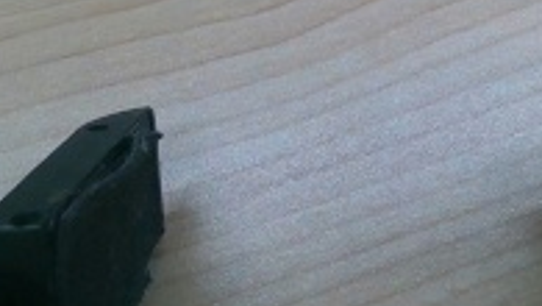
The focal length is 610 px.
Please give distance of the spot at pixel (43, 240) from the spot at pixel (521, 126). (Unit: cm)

9.0 cm.

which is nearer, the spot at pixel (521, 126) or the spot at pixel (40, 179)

The spot at pixel (40, 179).

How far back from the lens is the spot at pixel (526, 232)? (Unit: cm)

10.8 cm.

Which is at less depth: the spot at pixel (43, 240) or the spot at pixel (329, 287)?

The spot at pixel (43, 240).

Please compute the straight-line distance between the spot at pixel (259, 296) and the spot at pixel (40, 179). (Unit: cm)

4.7 cm.

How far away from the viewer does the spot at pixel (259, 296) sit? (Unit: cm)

10.6 cm.

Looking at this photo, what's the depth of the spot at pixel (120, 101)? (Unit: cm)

12.3 cm.

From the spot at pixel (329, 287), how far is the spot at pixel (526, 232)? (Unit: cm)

3.7 cm.

